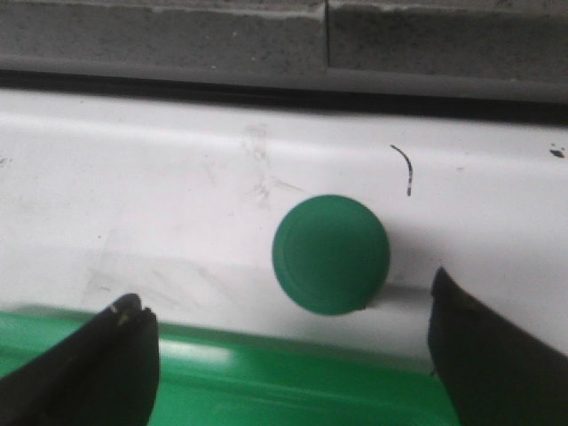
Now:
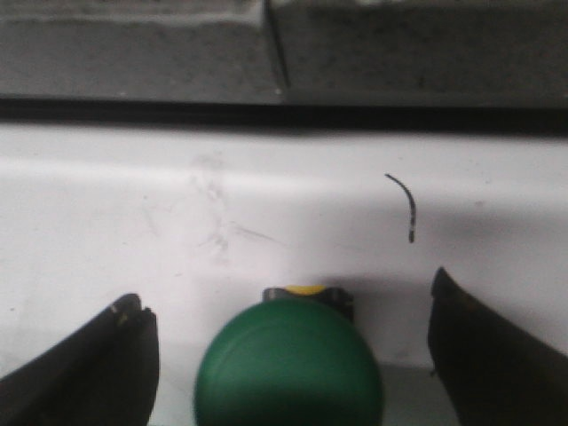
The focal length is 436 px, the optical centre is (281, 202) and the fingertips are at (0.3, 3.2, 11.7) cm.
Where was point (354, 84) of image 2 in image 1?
[373, 66]
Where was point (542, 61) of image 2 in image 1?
[492, 53]
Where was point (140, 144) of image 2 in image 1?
[203, 115]
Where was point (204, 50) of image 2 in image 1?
[284, 35]
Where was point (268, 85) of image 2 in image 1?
[317, 63]
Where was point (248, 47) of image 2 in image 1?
[311, 34]
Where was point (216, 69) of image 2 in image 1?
[287, 49]
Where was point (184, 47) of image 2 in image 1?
[271, 33]
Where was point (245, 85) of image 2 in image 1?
[302, 62]
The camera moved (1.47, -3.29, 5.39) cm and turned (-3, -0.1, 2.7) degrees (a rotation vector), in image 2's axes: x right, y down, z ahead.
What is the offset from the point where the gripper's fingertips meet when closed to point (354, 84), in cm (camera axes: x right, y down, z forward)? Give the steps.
Same point in image 1: (373, 66)
Lens distortion: small
Without the rotation = (373, 66) rotated by (3, 0.1, -2.7) degrees = (368, 36)
Disparity in y = 36 − 84 = -48 px
Pixels from centre = 36 − 202 = -166 px
Depth = (focal length × move down − pixels from centre × move ahead) ÷ disparity = (436 × (-3.29) − (-166) × 5.39) ÷ (-48) = (-1434.44 − (-894.74)) ÷ (-48) = -539.7 ÷ (-48) = 11.2 cm
Right of the camera = (x − centre x) × depth ÷ focal length = (354 − 281) × 11.2 ÷ 436 = 1.9 cm
Down from the camera = (y − centre y) × depth ÷ focal length = (84 − 202) × 11.2 ÷ 436 = -3.0 cm
Offset = (right, down, depth) − fingertips = (1.9, -3.0, 11.2) − (0.3, 3.2, 11.7) = (1.6, -6.2, -0.5) cm
Between the fingers? no
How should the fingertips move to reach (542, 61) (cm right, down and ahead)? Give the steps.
Same point in image 1: (492, 53)
Lens distortion: small
Without the rotation = (492, 53) rotated by (3, 0.1, -2.7) degrees = (489, 17)
Disparity in x = 489 − 542 = -53 px
Pixels from centre = 489 − 281 = 208 px
Depth = (focal length × move right − pixels from centre × move ahead) ÷ disparity = (436 × 1.47 − 208 × 5.39) ÷ (-53) = (640.92 − 1121.12) ÷ (-53) = -480.2 ÷ (-53) = 9.1 cm
Right of the camera = (x − centre x) × depth ÷ focal length = (542 − 281) × 9.1 ÷ 436 = 5.4 cm
Down from the camera = (y − centre y) × depth ÷ focal length = (61 − 202) × 9.1 ÷ 436 = -2.9 cm
Offset = (right, down, depth) − fingertips = (5.4, -2.9, 9.1) − (0.3, 3.2, 11.7) = (5.1, -6.1, -2.6) cm
Between the fingers? no
